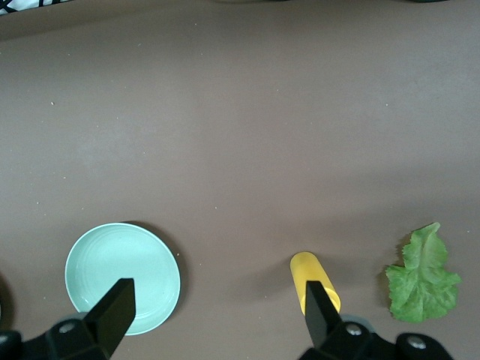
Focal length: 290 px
Query: How deep is the yellow squeeze bottle relative to the fingertips, in the gripper's pointing direction? Use cm. Just the number.
Result: 25.2
Query: Lateral offset direction of the yellow squeeze bottle relative to the TCP: left or right?
Result: right
Query: Ignoring left-right and up-down, how far ahead of the fingers along the gripper's pointing direction is the mint green plate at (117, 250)? Use cm. Just the number.
Result: 32.6
Query: Operator check: the mint green plate left or right of TCP?
Result: left
